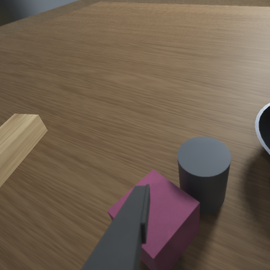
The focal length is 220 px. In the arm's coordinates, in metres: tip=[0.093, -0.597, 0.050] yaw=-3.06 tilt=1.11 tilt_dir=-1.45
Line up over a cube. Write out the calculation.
Cube: pixel (165, 222)
Going straight down, the gripper lands at: (216, 244)
Offset right in the picture ≈ -0.030 m
Offset up in the picture ≈ -0.002 m
Picture right, in the arm's axes = (cos(yaw), sin(yaw)) = (cos(-3.06), sin(-3.06)) = (-0.997, -0.082)
Picture up, in the arm's axes = (-sin(yaw), cos(yaw)) = (0.082, -0.997)
Move = offset right × picture right + offset up × picture up = -0.030 × (-0.997, -0.082) + (-0.002) × (0.082, -0.997) = (0.030, 0.004) m
Target = tip + move = (0.093, -0.597) + (0.030, 0.004) = (0.123, -0.593) m
Distance to move = √(0.030² + 0.004²) = 0.030 m
Already lined up (within 0.02 m)? 0.030 ≥ 0.02, so no
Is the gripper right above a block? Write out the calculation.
Block: pixel (4, 153)
Going straight down, the gripper lands at: (216, 244)
Offset right in the picture ≈ -0.178 m
Offset up in the picture ≈ 0.079 m
Picture right, in the arm's axes = (cos(yaw), sin(yaw)) = (cos(-3.06), sin(-3.06)) = (-0.997, -0.082)
Picture up, in the arm's axes = (-sin(yaw), cos(yaw)) = (0.082, -0.997)
Move = offset right × picture right + offset up × picture up = -0.178 × (-0.997, -0.082) + 0.079 × (0.082, -0.997) = (0.184, -0.064) m
Target = tip + move = (0.093, -0.597) + (0.184, -0.064) = (0.277, -0.661) m
Distance to move = √(0.184² + (-0.064)²) = 0.195 m
Lined up (within 0.02 m)? 0.195 ≥ 0.02, so no
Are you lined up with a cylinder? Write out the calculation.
Cylinder: pixel (204, 171)
Going straight down, the gripper lands at: (216, 244)
Offset right in the picture ≈ -0.005 m
Offset up in the picture ≈ 0.025 m
Picture right, in the arm's axes = (cos(yaw), sin(yaw)) = (cos(-3.06), sin(-3.06)) = (-0.997, -0.082)
Picture up, in the arm's axes = (-sin(yaw), cos(yaw)) = (0.082, -0.997)
Move = offset right × picture right + offset up × picture up = -0.005 × (-0.997, -0.082) + 0.025 × (0.082, -0.997) = (0.007, -0.025) m
Target = tip + move = (0.093, -0.597) + (0.007, -0.025) = (0.100, -0.622) m
Distance to move = √(0.007² + (-0.025)²) = 0.026 m
Lined up (within 0.02 m)? 0.026 ≥ 0.02, so no
